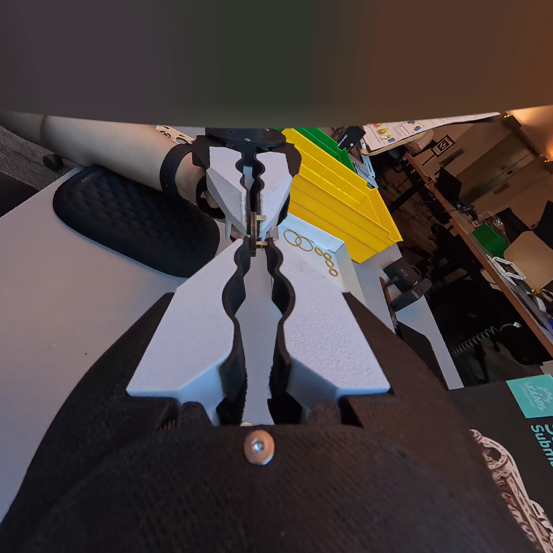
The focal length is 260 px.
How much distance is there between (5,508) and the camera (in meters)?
0.154

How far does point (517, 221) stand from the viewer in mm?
2833

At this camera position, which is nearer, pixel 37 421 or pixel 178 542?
pixel 178 542

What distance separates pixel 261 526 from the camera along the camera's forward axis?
0.043 meters

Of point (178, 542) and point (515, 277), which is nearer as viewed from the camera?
point (178, 542)

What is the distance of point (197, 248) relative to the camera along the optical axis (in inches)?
13.00

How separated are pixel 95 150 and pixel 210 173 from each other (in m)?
0.226

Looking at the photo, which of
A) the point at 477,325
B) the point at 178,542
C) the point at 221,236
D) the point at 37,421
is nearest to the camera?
the point at 178,542

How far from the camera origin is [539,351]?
1.465 m

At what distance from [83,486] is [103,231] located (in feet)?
0.929

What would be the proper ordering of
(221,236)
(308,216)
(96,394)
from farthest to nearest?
(308,216)
(221,236)
(96,394)

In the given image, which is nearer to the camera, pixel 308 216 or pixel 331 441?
pixel 331 441

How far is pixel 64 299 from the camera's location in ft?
0.750

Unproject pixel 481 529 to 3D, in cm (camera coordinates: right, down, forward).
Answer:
(3.1, 3.9, 4.4)

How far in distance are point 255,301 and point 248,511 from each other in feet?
1.047

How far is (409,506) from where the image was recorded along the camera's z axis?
1.82 inches

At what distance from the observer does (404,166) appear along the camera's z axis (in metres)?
3.119

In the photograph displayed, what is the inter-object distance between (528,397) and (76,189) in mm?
545

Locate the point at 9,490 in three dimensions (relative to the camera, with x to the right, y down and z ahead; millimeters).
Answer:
(-162, 129, 158)

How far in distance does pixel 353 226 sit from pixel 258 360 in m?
0.337

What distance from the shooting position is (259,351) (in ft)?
1.048

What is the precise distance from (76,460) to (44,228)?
291 millimetres

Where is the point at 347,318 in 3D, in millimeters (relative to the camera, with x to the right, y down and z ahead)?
(22, 13, 87)
